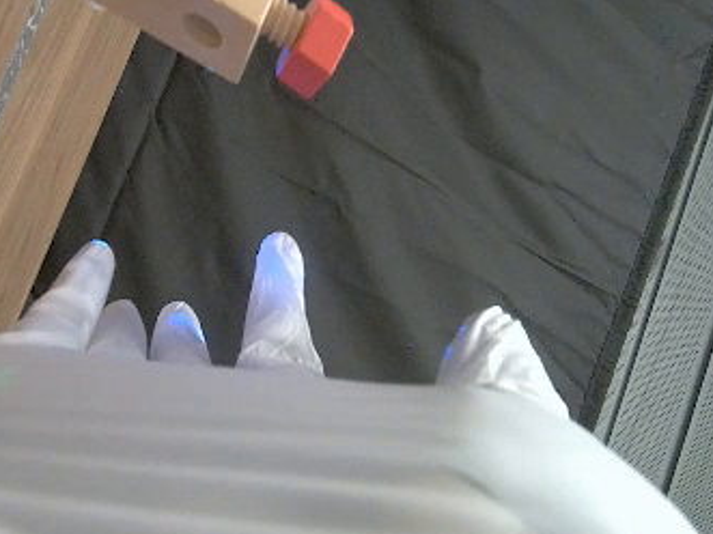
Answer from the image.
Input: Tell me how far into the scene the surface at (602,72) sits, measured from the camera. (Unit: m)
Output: It's about 0.863 metres away.
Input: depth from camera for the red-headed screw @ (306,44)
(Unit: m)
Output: 0.141 metres.
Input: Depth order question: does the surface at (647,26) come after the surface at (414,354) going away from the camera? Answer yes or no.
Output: yes
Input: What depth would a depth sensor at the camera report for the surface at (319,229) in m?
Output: That's 0.657 metres.
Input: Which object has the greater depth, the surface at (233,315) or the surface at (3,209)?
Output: It's the surface at (233,315).
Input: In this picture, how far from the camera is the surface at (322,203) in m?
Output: I'd say 0.661 metres.
